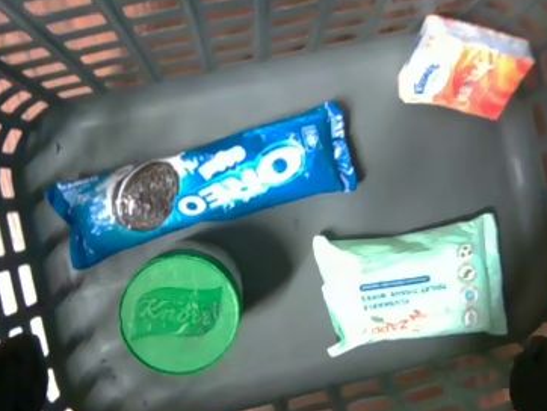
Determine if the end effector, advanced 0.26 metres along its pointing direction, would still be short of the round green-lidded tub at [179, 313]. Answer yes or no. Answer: No.
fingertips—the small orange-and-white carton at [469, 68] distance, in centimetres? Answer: 29
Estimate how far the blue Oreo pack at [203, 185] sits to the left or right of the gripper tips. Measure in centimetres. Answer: 5 to the left
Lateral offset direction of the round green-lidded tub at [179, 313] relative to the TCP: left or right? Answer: left
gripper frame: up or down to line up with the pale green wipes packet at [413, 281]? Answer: down
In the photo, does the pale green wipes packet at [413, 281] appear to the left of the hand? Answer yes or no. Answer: No.
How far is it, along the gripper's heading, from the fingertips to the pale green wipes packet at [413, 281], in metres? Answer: 0.20
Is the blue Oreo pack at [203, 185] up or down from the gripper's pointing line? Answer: down
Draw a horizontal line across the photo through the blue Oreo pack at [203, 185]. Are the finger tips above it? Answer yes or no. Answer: No.
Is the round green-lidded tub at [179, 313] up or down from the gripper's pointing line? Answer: down
